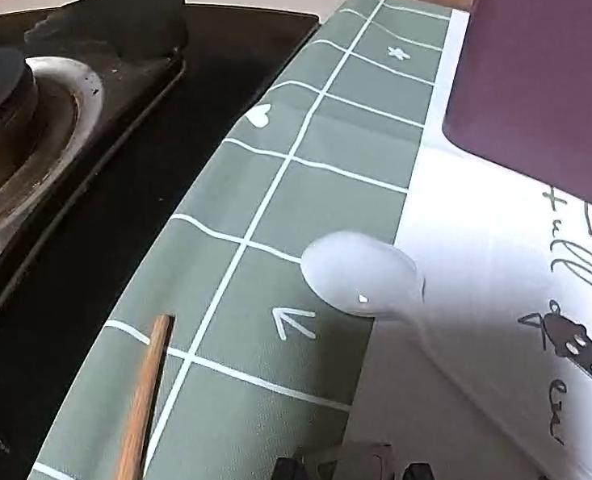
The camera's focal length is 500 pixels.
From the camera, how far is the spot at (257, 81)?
24.3 centimetres
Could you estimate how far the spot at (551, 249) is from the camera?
18.0 centimetres
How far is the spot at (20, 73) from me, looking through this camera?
19.7 centimetres
